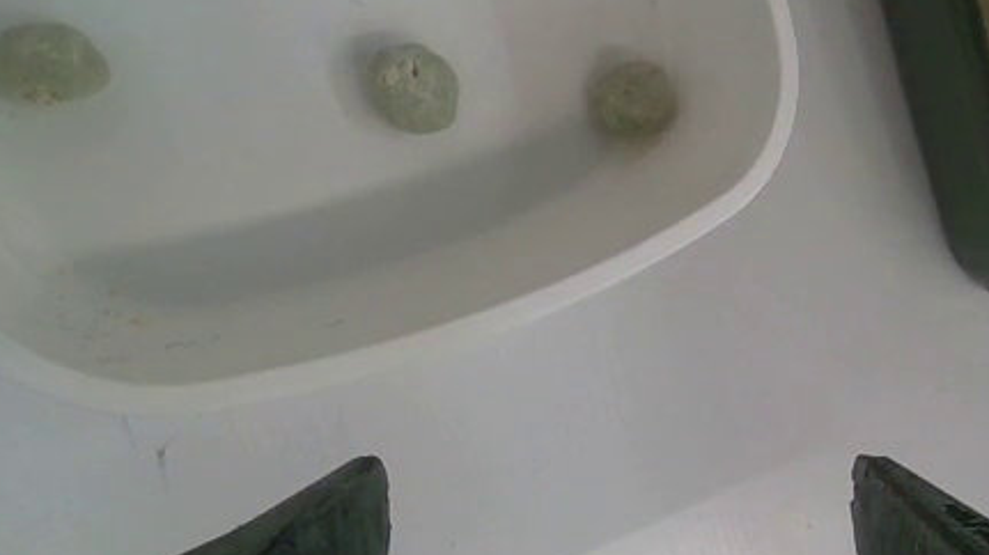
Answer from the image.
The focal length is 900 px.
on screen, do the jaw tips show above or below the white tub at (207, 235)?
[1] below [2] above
1

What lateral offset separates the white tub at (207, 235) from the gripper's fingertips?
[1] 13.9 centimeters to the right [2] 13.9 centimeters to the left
2

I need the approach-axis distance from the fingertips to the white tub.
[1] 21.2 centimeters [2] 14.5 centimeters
2

